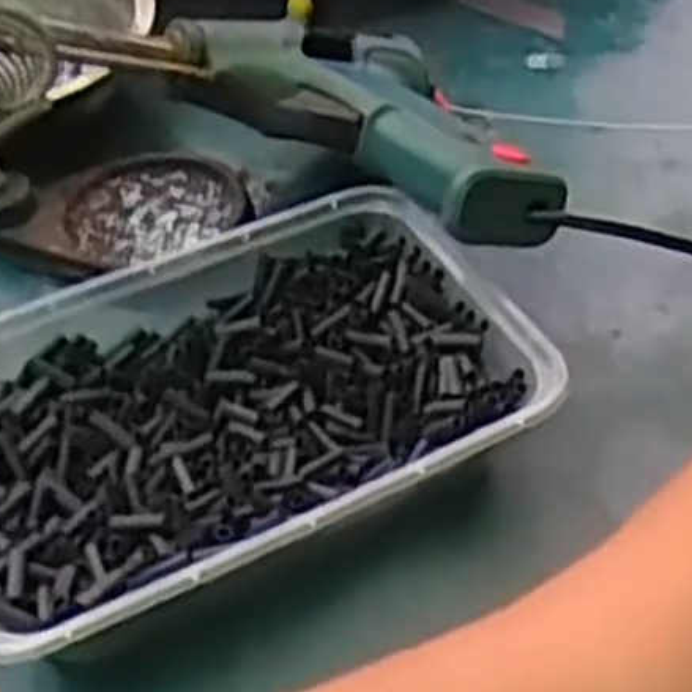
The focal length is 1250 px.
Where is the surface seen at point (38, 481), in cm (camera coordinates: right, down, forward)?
(-8.0, 3.5, 34.7)

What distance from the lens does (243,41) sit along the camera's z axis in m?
0.43

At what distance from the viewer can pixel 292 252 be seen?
0.39m

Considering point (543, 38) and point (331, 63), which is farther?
point (543, 38)

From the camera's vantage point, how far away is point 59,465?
0.35 meters

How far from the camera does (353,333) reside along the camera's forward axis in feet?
1.23

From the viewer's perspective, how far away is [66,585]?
31.8cm

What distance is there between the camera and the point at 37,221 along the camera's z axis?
17.47 inches

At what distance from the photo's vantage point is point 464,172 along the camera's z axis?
0.36 meters

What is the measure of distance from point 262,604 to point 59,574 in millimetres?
56

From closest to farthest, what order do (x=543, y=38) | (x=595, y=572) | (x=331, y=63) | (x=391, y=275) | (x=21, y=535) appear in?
(x=595, y=572), (x=21, y=535), (x=391, y=275), (x=331, y=63), (x=543, y=38)

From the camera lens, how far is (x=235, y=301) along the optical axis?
15.43 inches

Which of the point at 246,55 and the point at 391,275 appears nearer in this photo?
the point at 391,275

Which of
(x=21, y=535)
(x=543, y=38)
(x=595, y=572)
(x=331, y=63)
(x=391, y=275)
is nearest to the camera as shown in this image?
(x=595, y=572)

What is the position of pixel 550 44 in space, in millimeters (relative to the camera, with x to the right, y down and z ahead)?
(85, -125, 508)

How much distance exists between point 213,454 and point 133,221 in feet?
0.41

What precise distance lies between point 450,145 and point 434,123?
0.01 m

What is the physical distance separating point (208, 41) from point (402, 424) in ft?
0.51

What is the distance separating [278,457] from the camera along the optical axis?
1.178ft

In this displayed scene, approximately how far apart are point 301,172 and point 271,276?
88mm

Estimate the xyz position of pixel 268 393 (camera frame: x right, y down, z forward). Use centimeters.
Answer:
(-2.2, 1.3, 37.1)

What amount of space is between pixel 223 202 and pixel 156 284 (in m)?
0.07

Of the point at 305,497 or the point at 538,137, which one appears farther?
the point at 538,137
